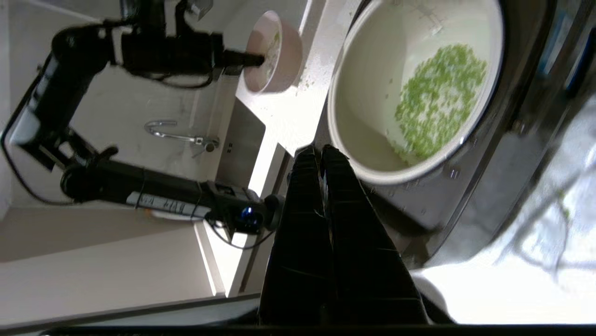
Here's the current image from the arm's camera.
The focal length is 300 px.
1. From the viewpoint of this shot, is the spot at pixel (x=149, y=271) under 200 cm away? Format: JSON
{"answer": true}
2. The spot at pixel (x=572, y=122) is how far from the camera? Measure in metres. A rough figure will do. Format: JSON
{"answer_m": 0.32}
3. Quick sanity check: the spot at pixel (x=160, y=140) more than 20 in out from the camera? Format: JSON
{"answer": true}
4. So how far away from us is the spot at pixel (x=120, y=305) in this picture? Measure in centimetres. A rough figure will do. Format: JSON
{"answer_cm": 104}
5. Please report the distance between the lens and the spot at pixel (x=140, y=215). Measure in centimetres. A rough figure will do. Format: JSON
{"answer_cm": 153}
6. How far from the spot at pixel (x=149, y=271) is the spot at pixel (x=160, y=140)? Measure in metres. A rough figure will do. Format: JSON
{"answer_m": 0.57}
